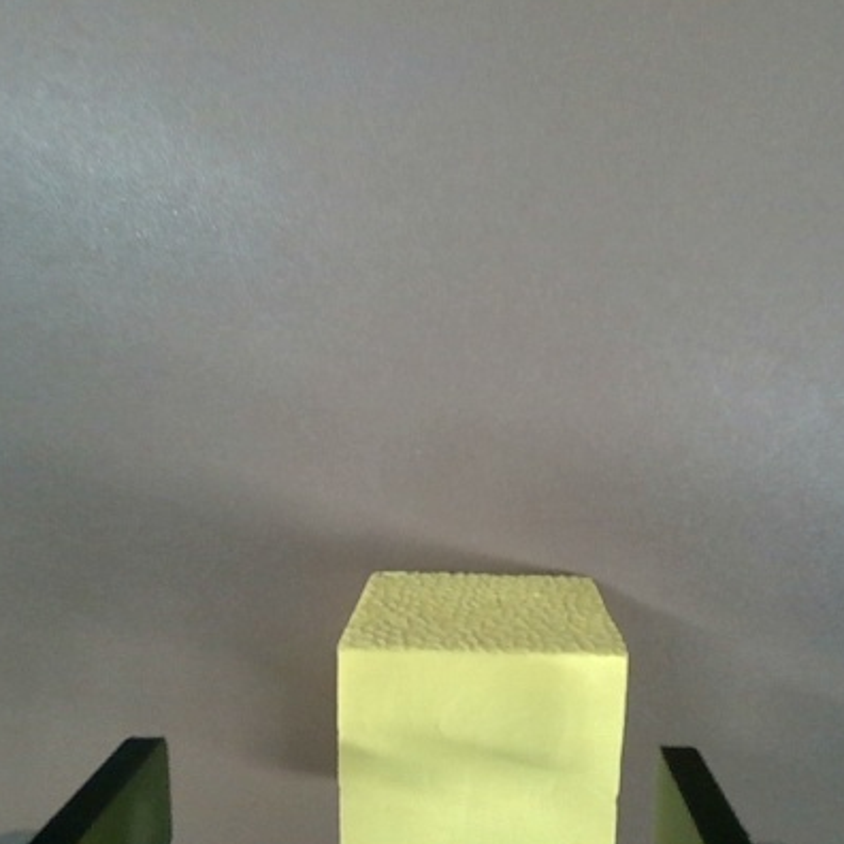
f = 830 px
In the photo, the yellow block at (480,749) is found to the right of the gripper.
